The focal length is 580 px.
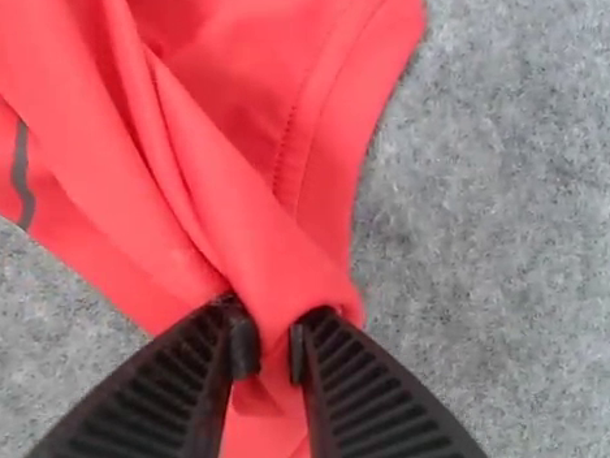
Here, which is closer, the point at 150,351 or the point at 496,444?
the point at 150,351

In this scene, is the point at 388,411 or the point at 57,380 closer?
the point at 388,411

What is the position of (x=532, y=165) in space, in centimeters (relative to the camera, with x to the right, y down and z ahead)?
(8.3, -2.3, 21.3)

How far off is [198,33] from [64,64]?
1.93 inches

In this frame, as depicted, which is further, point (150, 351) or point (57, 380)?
point (57, 380)

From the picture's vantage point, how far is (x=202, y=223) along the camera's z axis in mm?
136

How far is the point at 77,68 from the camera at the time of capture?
12.8 centimetres

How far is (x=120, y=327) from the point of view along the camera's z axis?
188 millimetres

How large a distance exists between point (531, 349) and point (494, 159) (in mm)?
76

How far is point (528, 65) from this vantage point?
205 mm

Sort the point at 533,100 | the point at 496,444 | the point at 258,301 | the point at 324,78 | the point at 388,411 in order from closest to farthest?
the point at 388,411 < the point at 258,301 < the point at 324,78 < the point at 533,100 < the point at 496,444

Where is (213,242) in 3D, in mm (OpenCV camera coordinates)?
(-21, 3, 134)

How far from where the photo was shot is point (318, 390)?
0.101 m

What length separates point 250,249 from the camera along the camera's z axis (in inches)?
5.18

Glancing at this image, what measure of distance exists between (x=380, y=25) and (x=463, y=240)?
82mm

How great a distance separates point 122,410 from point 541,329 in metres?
0.182

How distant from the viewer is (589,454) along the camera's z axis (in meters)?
0.245

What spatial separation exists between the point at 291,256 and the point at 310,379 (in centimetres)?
3.6

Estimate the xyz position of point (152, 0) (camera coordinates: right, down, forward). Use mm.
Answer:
(-43, -64, 163)

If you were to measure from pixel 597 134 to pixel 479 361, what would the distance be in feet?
0.313

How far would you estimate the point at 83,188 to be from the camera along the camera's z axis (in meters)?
0.138

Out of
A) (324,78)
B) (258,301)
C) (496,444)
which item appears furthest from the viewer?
(496,444)

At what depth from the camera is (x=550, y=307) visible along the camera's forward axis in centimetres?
22.6
